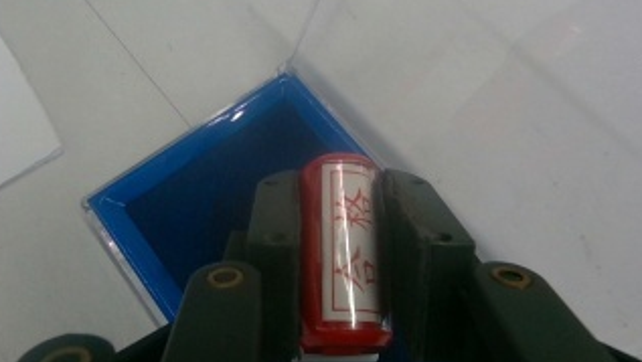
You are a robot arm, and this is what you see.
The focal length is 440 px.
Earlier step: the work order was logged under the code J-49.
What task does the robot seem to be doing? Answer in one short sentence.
It seems to be moving a gripped object into or out of a container.

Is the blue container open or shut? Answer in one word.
Open

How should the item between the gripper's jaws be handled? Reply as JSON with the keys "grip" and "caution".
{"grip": "hold it by its sides with steady, moderate pressure", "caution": "avoid squeezing hard or letting it slip"}

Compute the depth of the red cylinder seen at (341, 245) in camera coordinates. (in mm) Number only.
74

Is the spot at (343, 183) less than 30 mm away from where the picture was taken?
No

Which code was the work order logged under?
Code J-49

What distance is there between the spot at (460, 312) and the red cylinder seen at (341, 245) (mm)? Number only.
21

